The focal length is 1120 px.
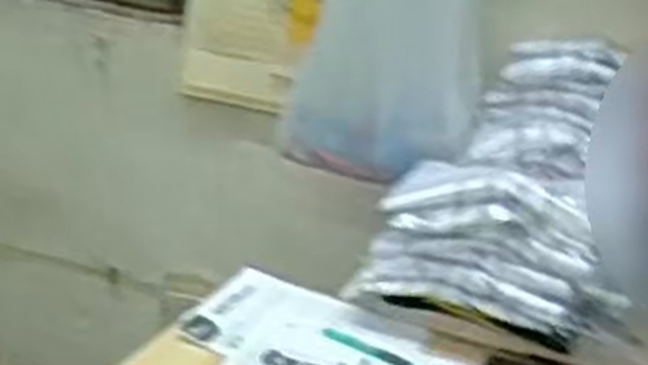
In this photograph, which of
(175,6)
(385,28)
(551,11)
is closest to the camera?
(385,28)

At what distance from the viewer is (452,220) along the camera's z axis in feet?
4.610

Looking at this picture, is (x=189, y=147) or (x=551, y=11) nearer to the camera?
(x=551, y=11)

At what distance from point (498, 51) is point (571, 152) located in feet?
1.611

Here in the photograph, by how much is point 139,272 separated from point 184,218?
0.158 metres

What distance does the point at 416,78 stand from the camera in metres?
1.591

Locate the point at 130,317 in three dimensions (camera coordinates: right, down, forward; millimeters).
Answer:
(-410, 287, 2418)

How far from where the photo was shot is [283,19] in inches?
82.73

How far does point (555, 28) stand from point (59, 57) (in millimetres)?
1067

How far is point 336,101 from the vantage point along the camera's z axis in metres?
1.613

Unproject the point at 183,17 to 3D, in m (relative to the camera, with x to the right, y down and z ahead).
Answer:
(-0.280, -0.328, 2.224)

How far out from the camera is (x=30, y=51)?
7.875ft

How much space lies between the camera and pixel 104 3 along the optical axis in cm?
232.2

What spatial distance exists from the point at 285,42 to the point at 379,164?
1.886ft

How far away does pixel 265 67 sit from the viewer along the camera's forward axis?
215.4 cm

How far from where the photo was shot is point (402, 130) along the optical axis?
1611 mm

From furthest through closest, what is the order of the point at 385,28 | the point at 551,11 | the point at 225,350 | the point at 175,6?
1. the point at 175,6
2. the point at 551,11
3. the point at 385,28
4. the point at 225,350

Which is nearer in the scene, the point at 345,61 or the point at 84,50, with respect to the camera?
the point at 345,61

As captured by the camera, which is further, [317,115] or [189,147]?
[189,147]

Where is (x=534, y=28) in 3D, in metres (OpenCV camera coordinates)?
(0.368, -0.269, 1.933)

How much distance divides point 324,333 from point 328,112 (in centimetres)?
35.6

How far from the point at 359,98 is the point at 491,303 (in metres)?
0.369

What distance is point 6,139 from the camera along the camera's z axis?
8.054ft
